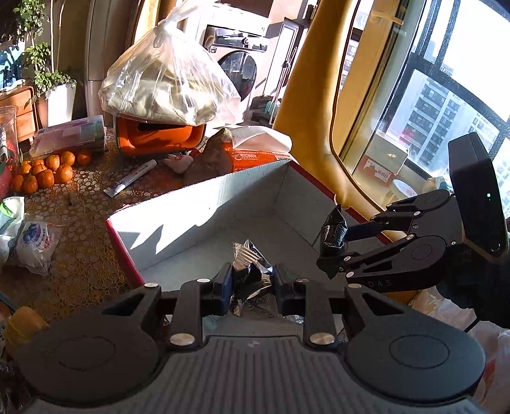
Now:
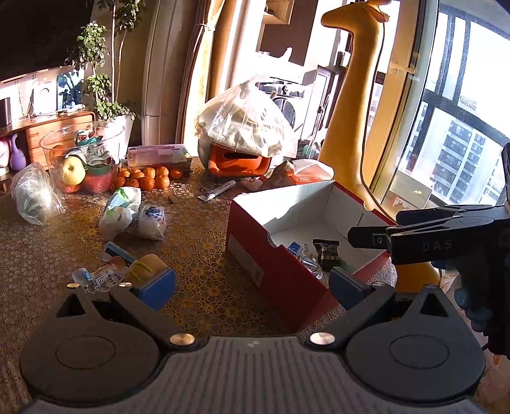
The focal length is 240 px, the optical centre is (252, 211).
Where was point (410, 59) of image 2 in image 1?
[397, 12]
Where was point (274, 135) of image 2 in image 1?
[205, 94]
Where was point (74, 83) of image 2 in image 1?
[14, 58]
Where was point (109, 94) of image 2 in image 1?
[50, 63]
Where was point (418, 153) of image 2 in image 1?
[392, 115]
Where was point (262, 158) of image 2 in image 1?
[191, 127]
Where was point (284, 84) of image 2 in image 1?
[244, 37]
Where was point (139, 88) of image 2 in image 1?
[81, 52]
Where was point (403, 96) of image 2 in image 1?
[386, 51]
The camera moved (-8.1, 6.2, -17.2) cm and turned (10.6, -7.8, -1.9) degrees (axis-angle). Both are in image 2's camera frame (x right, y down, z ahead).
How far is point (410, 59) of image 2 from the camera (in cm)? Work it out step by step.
Same point in image 1: (397, 12)
Lens distortion: too large to triangulate
Estimated depth ≈ 68.1 cm
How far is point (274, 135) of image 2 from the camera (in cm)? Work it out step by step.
Same point in image 1: (205, 94)
Lens distortion: too large to triangulate
Estimated depth ≈ 61.5 cm
